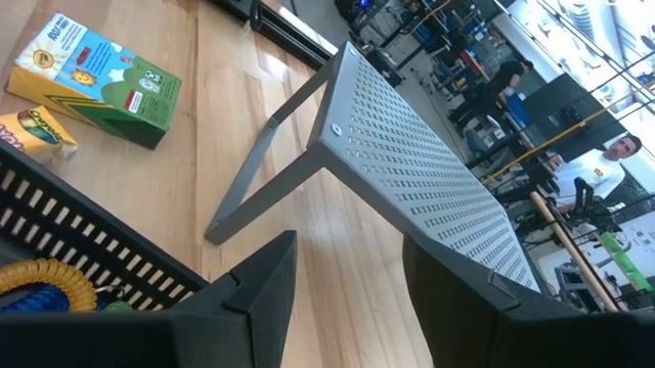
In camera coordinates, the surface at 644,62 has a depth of 2945 millimetres.
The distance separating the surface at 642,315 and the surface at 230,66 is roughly 456 millimetres.
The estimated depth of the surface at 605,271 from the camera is 2313 millimetres.
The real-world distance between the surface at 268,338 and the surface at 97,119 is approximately 244 millimetres.
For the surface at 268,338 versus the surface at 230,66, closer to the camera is the surface at 268,338.
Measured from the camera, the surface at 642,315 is 37 millimetres away.
